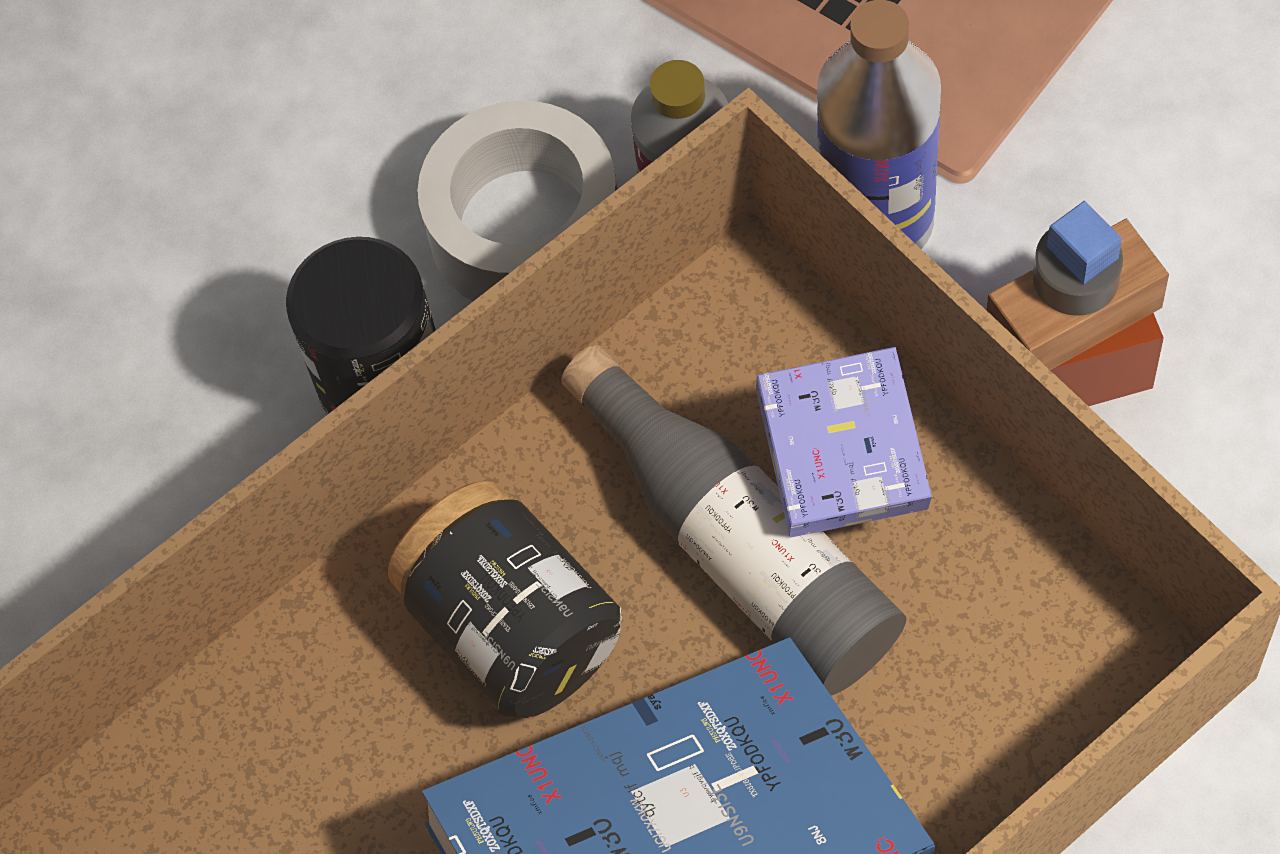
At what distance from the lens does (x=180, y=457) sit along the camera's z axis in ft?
5.300

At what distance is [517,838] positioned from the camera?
55.40 inches

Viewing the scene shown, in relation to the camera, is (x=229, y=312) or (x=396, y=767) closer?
(x=396, y=767)

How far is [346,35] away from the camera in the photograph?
1731 millimetres

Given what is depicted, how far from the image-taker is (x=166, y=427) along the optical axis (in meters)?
1.624

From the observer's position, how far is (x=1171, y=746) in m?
1.485

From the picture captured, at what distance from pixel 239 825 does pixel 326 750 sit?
60 mm

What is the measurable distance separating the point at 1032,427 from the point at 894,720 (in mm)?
172

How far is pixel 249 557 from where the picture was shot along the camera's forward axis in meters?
1.520

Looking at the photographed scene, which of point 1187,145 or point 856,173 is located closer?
point 856,173

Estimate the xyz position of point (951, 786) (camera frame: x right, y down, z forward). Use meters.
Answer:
(0.163, 0.188, 1.499)

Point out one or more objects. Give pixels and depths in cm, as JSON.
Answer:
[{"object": "bottle", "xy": [883, 117], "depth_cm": 150.3}]

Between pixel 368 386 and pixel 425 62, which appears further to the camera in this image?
pixel 425 62

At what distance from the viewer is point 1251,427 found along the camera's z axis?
1.579 meters

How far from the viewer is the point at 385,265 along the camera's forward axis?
1534 millimetres

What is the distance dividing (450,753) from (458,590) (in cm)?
10.0

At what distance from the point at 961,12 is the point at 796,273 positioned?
0.196m

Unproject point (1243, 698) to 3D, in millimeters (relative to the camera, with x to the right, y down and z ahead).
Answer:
(319, 144, 1512)
